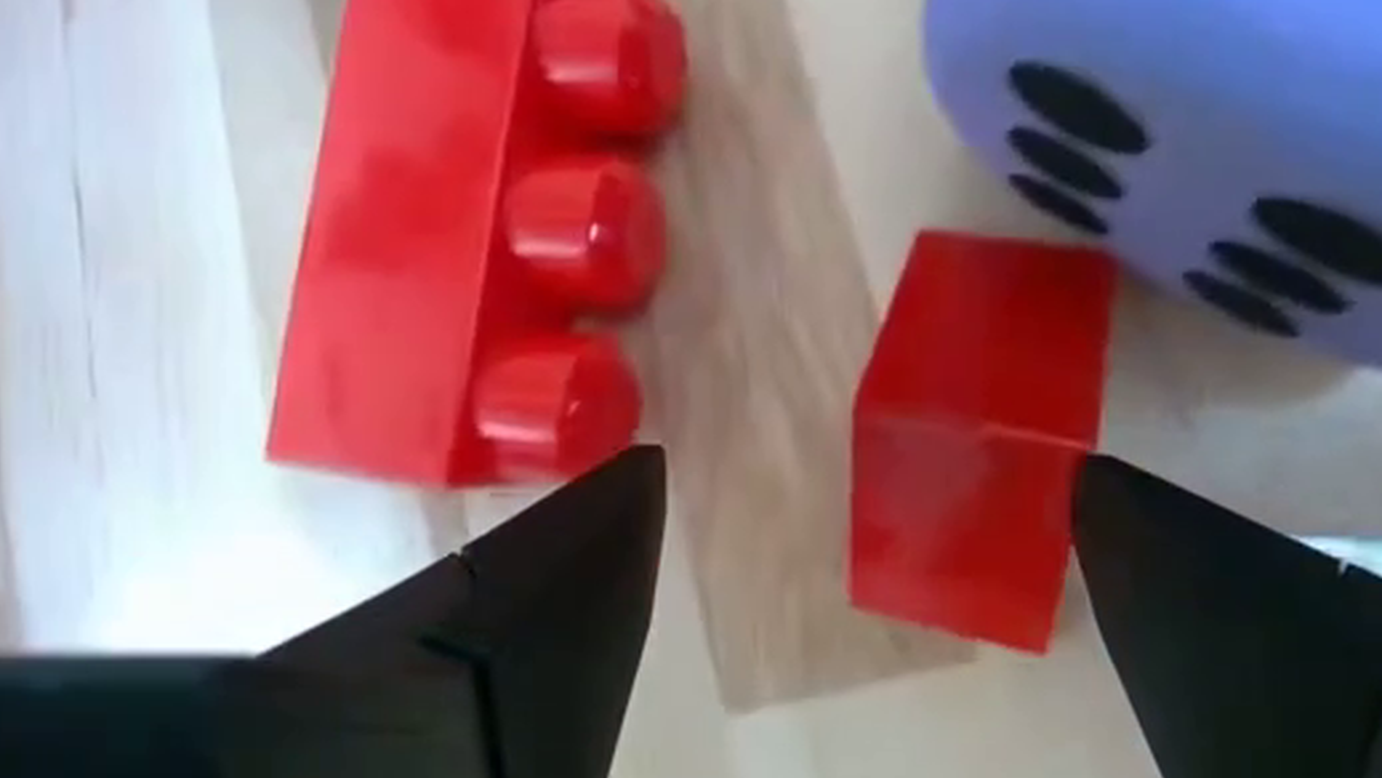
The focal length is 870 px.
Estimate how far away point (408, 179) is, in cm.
14.8
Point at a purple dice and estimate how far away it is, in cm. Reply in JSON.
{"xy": [1295, 94], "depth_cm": 7.2}
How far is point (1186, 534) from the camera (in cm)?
8.1
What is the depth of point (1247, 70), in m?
0.073
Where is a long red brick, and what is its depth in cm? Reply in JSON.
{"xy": [456, 254], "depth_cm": 14.4}
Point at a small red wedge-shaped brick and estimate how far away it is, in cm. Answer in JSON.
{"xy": [973, 440], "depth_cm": 11.3}
